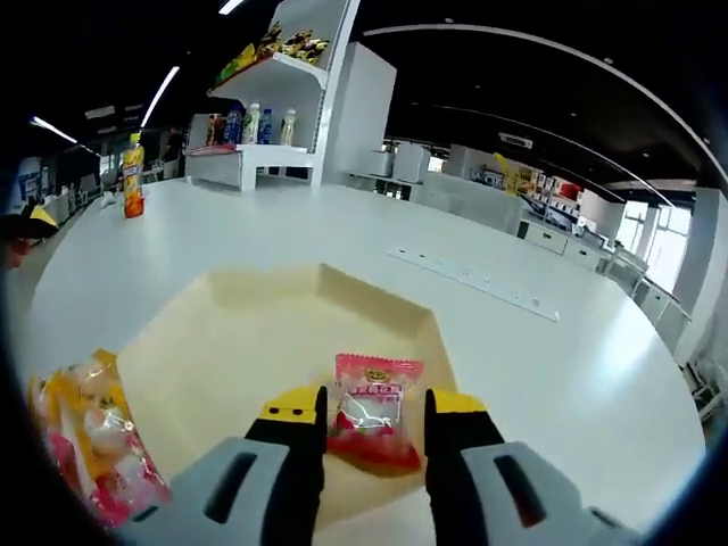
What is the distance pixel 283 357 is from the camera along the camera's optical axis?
0.485 feet

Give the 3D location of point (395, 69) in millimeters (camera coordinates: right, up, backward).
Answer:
(317, 3125, -2659)

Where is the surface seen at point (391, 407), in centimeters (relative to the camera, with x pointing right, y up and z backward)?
(0.8, -6.4, -10.2)

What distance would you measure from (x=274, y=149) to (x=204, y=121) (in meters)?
6.24

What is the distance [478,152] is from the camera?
212.12 inches

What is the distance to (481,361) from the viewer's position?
18.3 centimetres

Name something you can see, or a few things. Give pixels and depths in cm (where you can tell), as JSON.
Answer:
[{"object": "bowl", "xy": [228, 341], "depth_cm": 14.4}, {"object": "pink marshmallow packet", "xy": [373, 423], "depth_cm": 9.4}, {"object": "bottle", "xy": [133, 176]}]

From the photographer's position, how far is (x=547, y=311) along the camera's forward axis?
0.29 m

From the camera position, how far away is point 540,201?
5005mm

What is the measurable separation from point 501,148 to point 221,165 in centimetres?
622.8

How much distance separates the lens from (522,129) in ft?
13.09

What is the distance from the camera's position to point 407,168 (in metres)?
2.26

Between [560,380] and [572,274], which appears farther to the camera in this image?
[572,274]

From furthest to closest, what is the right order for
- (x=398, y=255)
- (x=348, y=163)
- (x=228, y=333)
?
(x=348, y=163) → (x=398, y=255) → (x=228, y=333)

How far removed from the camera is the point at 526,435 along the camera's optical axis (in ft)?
0.37

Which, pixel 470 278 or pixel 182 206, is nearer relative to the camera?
pixel 470 278

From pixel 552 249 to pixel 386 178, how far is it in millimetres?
1815

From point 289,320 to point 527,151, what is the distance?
6.69 meters
